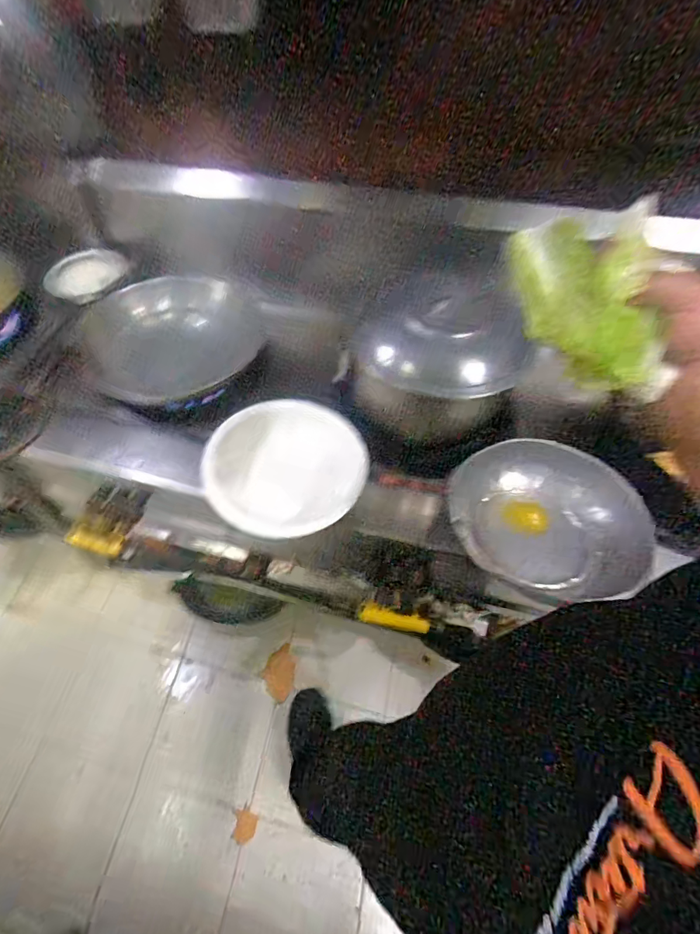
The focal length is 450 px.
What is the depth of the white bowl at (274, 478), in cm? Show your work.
Opposite edges: (199, 469), (369, 469)
True span ≈ 27.0 cm
Span in the image = 369 - 199 = 170 px
Distance = focal length * true span / span in the image = 450 * 27.0 / 170 = 71.5 cm
